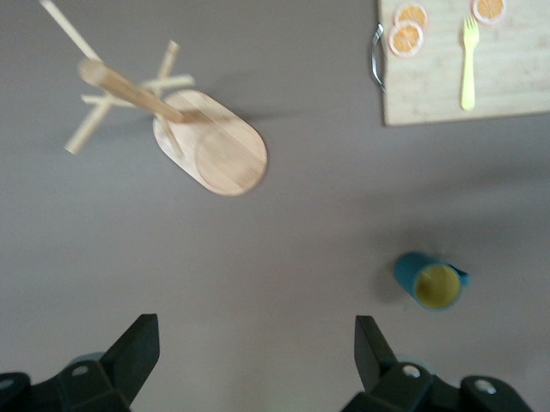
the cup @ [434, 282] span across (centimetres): 8.1
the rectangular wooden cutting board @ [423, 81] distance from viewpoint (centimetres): 58.9
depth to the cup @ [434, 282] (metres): 0.608
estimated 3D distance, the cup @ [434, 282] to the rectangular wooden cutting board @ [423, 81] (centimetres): 36.3
